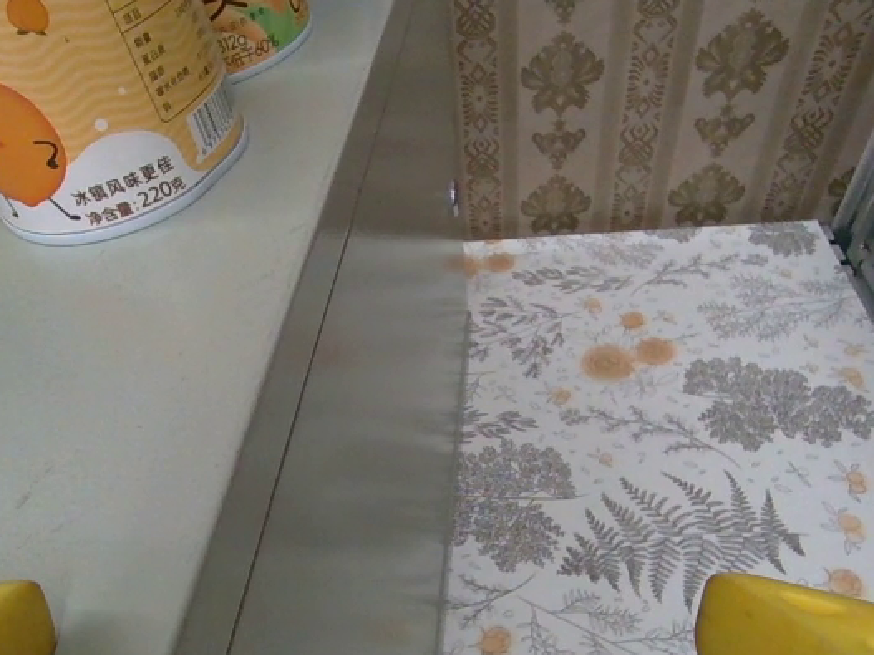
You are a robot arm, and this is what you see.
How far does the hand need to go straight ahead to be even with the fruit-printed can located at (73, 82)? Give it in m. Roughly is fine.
roughly 0.08 m

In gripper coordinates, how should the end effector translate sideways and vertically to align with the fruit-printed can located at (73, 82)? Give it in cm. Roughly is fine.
6 cm to the left and 7 cm up

